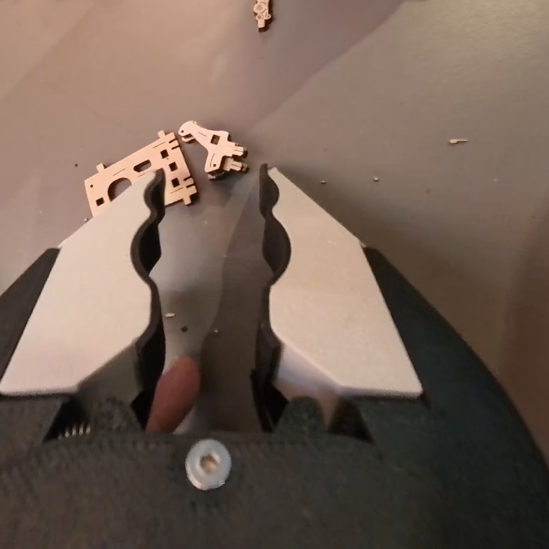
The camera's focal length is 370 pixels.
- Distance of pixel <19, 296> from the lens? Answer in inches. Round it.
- approximately 3 in
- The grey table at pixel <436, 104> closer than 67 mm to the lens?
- no
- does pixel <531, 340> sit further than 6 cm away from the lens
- yes
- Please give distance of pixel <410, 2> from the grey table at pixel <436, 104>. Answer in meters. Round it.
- approximately 0.05 m
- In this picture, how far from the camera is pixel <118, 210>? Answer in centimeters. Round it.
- approximately 10 cm
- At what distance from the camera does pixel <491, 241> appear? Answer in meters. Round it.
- approximately 0.14 m
